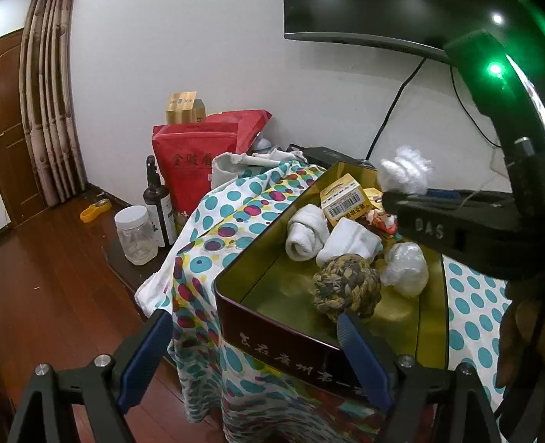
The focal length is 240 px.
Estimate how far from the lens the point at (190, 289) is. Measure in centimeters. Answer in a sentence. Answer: Seen from the camera, the point at (190, 289) lies at a depth of 23.4 centimeters.
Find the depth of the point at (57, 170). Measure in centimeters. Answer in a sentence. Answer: The depth of the point at (57, 170) is 158.7 centimeters.
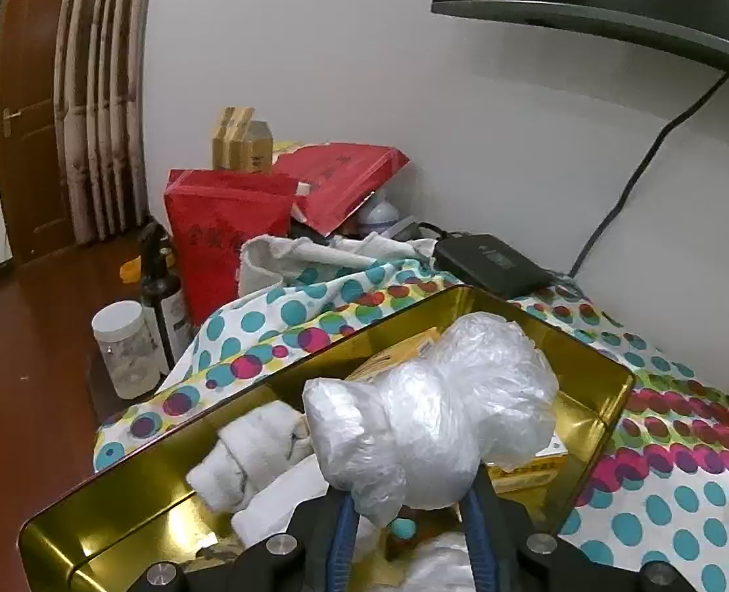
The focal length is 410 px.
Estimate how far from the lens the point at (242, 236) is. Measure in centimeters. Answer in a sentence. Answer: Seen from the camera, the point at (242, 236) lies at a depth of 41.4 centimeters.
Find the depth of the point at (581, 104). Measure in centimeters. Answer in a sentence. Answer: The depth of the point at (581, 104) is 36.7 centimeters.
